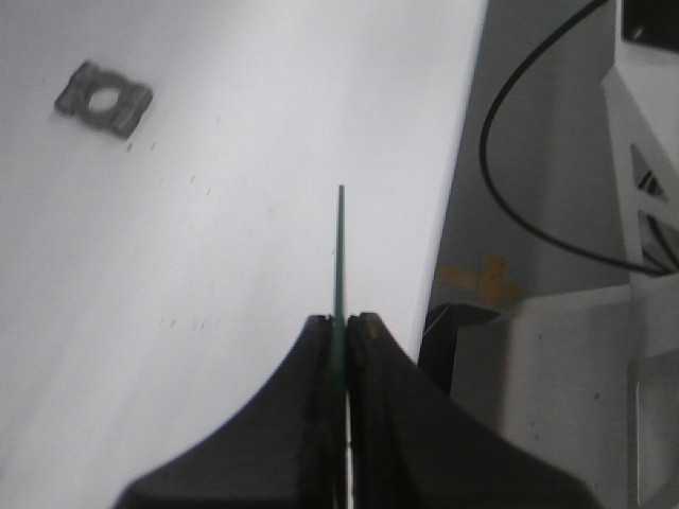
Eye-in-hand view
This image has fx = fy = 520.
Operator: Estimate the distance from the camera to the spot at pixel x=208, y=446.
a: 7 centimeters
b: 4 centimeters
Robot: a
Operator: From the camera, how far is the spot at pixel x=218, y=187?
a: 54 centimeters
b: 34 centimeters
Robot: b
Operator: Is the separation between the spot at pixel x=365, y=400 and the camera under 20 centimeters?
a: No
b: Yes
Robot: b
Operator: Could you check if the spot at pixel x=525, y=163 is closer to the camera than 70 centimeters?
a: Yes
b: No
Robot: b
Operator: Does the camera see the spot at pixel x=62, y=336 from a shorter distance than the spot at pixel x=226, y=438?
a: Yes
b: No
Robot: b
